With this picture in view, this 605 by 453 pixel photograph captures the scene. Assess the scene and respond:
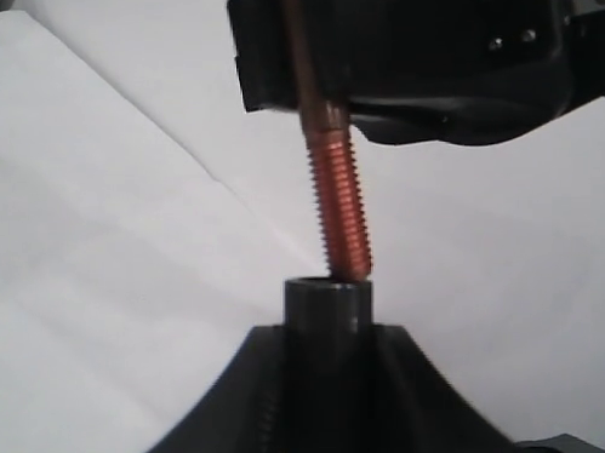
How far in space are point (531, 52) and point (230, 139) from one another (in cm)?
67.5

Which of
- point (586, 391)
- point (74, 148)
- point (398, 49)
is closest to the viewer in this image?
point (398, 49)

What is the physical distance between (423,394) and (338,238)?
3.7 cm

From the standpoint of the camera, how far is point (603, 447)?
756mm

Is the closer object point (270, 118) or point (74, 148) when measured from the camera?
point (74, 148)

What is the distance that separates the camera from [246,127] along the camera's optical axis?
2.518 ft

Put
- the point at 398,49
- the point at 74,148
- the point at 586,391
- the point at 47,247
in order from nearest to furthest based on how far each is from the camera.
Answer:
the point at 398,49 < the point at 47,247 < the point at 74,148 < the point at 586,391

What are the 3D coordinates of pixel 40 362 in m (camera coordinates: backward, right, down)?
(-0.443, -0.188, 0.098)

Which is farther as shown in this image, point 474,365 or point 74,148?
point 474,365

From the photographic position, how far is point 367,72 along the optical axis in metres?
0.122

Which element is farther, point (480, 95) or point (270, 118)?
point (270, 118)

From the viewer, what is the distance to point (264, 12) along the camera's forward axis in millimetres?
116

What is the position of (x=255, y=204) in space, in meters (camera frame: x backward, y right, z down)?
(-0.803, -0.063, -0.030)

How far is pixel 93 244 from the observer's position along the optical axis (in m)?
0.566

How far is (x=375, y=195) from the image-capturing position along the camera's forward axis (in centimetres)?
73.6

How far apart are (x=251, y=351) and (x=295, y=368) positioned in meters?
0.011

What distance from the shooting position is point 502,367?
0.763 m

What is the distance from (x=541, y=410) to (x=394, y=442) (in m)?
0.763

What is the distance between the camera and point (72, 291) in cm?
50.8

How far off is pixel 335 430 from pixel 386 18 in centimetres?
8.1

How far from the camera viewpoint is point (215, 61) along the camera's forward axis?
2.450ft

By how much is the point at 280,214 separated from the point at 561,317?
37.1 cm

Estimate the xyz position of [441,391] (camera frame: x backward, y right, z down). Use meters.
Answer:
(-0.089, 0.021, 0.024)
